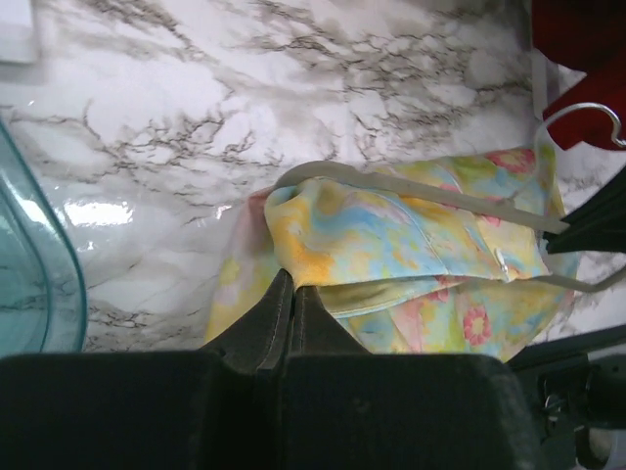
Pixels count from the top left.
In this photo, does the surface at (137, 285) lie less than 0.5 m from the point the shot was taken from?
yes

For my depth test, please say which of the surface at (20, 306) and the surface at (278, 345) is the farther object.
the surface at (20, 306)

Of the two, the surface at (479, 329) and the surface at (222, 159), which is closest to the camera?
the surface at (222, 159)

